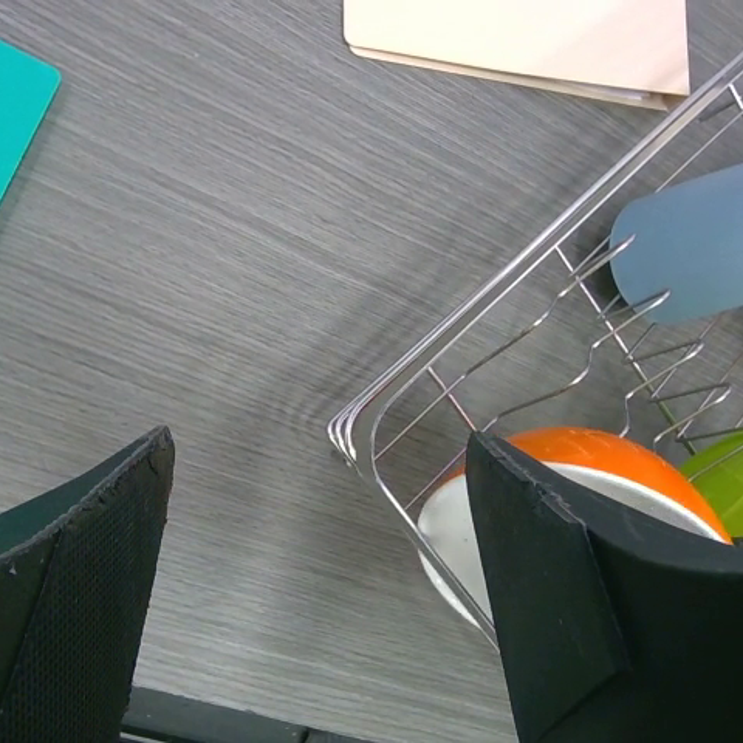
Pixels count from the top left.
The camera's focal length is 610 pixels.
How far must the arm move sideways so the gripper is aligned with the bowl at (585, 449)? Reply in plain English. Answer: Measured left/right from the fingertips, the bowl at (585, 449) sits 8.6 centimeters to the right.
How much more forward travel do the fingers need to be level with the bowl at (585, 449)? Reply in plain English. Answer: Along the gripper's pointing direction, the bowl at (585, 449) lies ahead of the fingertips by 2.8 centimeters.
